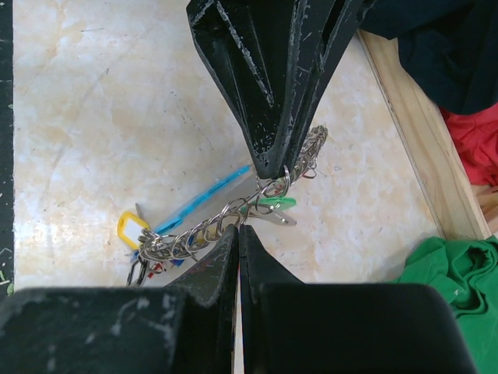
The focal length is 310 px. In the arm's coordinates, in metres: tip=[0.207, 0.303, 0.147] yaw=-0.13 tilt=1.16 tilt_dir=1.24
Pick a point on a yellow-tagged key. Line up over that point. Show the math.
Yellow-tagged key: at (130, 225)
Where the gripper would land: (180, 245)
Offset right in the image ≈ -0.043 m
Offset up in the image ≈ 0.016 m
Image right, in the arm's axes = (cos(yaw), sin(yaw)) = (cos(-0.13), sin(-0.13)) = (0.992, -0.130)
Image up, in the arm's axes = (-sin(yaw), cos(yaw)) = (0.130, 0.992)
Move = offset right × image right + offset up × image up = -0.043 × (0.992, -0.130) + 0.016 × (0.130, 0.992) = (-0.041, 0.021) m
Goal = tip + move = (0.207, 0.303) + (-0.041, 0.021) = (0.166, 0.324) m
Length of the move = √((-0.041)² + 0.021²) = 0.046 m
Already lined up (within 0.02 m)? 0.046 ≥ 0.02, so no
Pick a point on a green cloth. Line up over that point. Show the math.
Green cloth: at (459, 268)
Where the gripper would land: (180, 245)
Offset right in the image ≈ 0.313 m
Offset up in the image ≈ -0.022 m
Image right, in the arm's axes = (cos(yaw), sin(yaw)) = (cos(-0.13), sin(-0.13)) = (0.992, -0.130)
Image up, in the arm's axes = (-sin(yaw), cos(yaw)) = (0.130, 0.992)
Move = offset right × image right + offset up × image up = 0.313 × (0.992, -0.130) + (-0.022) × (0.130, 0.992) = (0.308, -0.063) m
Goal = tip + move = (0.207, 0.303) + (0.308, -0.063) = (0.515, 0.240) m
Length of the move = √(0.308² + (-0.063)²) = 0.314 m
Already lined up (within 0.02 m)? 0.314 ≥ 0.02, so no
